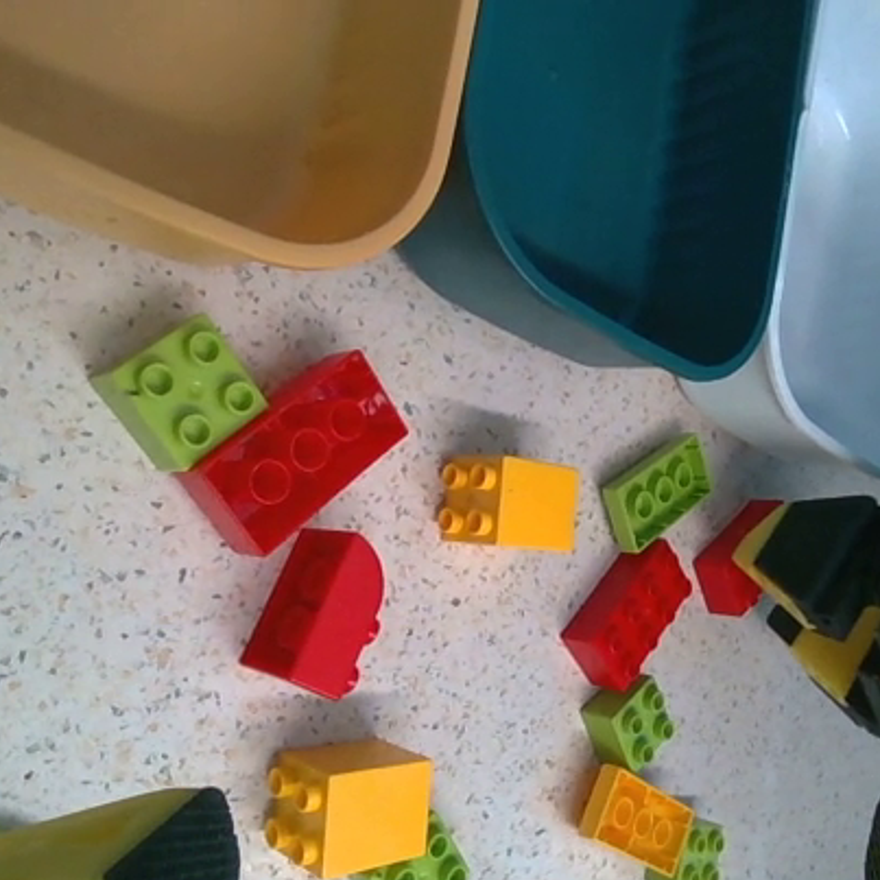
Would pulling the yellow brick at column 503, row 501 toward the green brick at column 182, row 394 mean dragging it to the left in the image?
Yes.
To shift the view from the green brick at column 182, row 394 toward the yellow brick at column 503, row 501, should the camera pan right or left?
Right.
